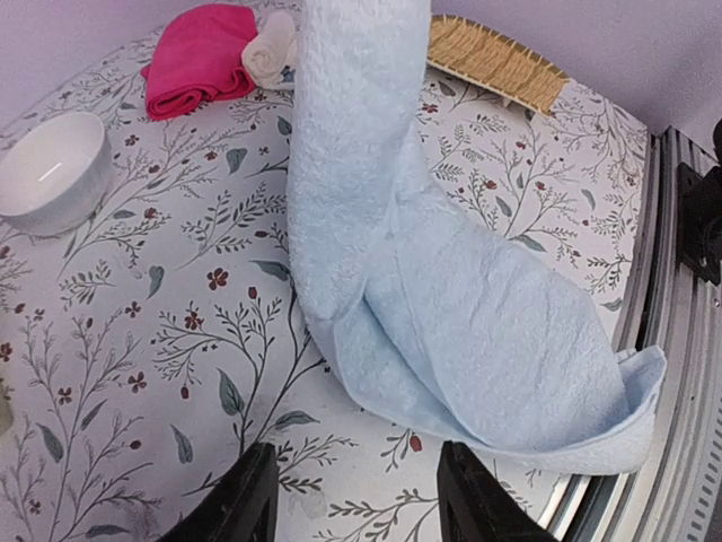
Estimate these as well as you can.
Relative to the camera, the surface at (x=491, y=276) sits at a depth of 25 cm.
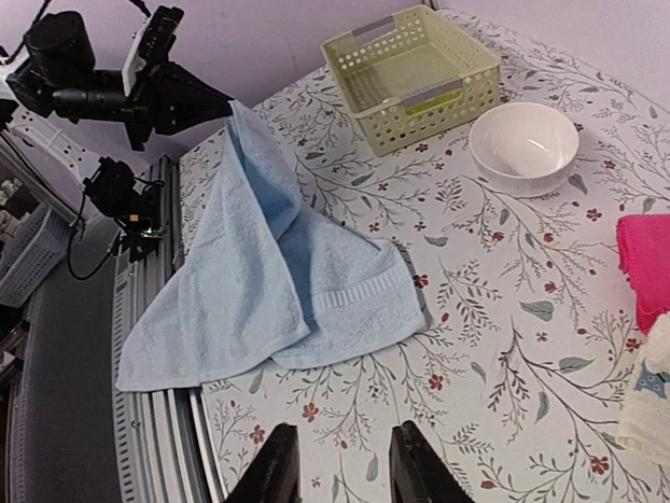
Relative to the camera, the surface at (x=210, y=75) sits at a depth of 71 cm.
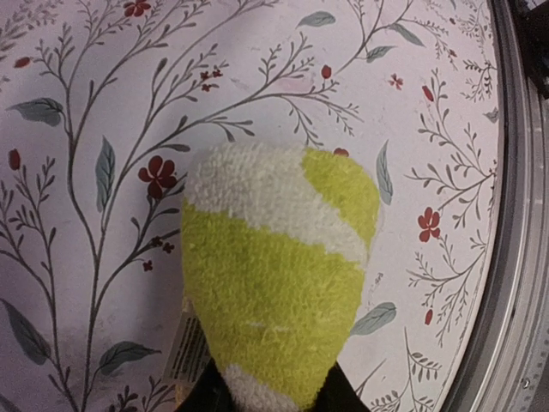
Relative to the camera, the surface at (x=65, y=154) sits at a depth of 10 cm.
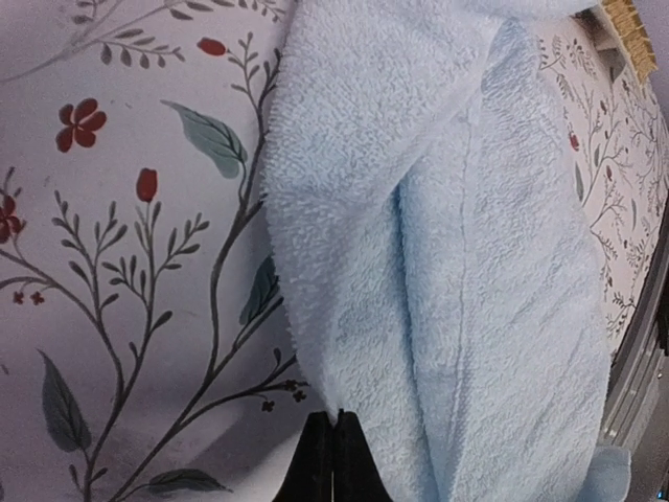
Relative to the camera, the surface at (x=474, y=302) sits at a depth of 13 cm.
